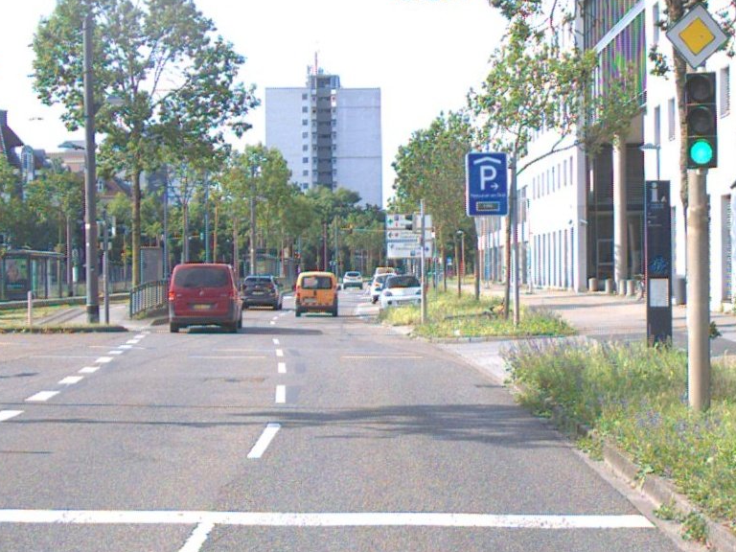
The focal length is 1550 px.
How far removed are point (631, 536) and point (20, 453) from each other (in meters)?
6.29

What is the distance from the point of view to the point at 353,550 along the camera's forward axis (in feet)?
28.7

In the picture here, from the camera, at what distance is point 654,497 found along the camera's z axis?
36.1 ft

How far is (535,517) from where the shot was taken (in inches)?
393

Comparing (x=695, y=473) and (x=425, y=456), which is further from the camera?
(x=425, y=456)

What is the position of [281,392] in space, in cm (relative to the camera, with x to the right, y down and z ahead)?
(-117, 150, 2091)

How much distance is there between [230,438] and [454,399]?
5.53 metres

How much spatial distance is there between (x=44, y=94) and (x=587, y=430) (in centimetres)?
4336

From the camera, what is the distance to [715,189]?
45024 millimetres

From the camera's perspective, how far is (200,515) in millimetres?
10008

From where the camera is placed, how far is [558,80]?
133 ft

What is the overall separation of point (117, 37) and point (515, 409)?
3643cm

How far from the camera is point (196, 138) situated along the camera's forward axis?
54.8m

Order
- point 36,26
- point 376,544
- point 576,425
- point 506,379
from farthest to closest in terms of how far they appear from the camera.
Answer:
point 36,26
point 506,379
point 576,425
point 376,544

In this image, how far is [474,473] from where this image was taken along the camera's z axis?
39.9ft

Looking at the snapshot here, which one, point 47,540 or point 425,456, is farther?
point 425,456

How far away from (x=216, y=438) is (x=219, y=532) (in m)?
5.54

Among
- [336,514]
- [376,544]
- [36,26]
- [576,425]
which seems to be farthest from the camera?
[36,26]

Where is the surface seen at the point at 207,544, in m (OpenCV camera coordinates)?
(-0.93, 1.49, 9.02)

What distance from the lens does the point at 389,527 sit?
9.58 m

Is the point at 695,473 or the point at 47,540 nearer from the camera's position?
the point at 47,540

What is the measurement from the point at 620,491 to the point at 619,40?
5640 cm

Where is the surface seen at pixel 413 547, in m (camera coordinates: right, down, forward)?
(0.26, 1.48, 8.86)
